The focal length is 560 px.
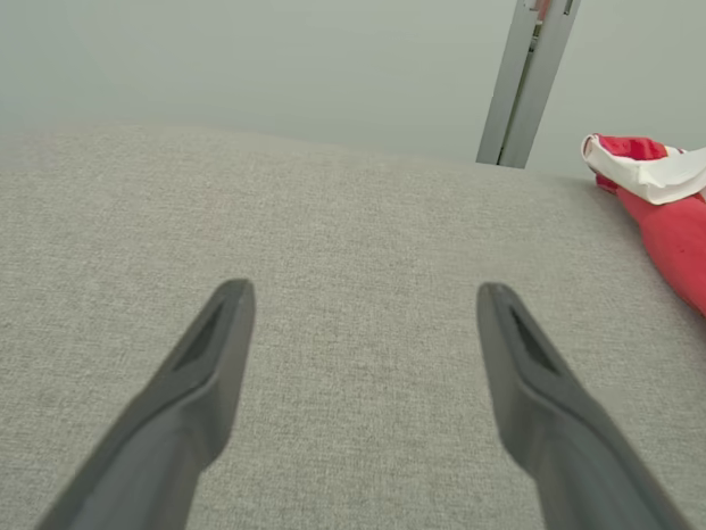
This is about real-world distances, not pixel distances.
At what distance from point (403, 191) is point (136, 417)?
35.8cm

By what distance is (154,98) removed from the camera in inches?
31.56

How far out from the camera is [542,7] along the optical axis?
715 millimetres

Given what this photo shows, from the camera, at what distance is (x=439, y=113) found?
0.791 meters

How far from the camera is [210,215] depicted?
35.4 centimetres

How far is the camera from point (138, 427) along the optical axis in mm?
72

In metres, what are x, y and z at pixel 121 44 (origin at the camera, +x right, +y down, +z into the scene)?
(-0.323, -0.308, 0.763)

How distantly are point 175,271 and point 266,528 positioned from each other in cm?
15.4

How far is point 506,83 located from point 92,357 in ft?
2.247

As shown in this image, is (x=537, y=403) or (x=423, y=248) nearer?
(x=537, y=403)

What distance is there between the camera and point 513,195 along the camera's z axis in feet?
1.451

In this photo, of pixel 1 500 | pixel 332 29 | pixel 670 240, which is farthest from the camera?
pixel 332 29

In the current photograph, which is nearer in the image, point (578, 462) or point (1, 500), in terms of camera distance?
point (578, 462)

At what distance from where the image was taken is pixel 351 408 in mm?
240

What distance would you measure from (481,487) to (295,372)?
93 millimetres

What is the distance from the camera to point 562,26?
0.725 metres

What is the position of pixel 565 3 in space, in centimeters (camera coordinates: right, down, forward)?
(27.4, -33.7, 70.9)

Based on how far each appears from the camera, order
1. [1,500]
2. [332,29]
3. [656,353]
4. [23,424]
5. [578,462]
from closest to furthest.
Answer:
[578,462], [1,500], [23,424], [656,353], [332,29]

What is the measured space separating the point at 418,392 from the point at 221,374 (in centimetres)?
17.9

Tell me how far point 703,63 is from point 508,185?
0.488 m

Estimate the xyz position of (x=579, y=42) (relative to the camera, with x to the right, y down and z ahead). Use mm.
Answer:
(302, -297, 734)

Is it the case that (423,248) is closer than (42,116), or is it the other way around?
(423,248)

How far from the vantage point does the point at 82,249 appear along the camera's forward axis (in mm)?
310
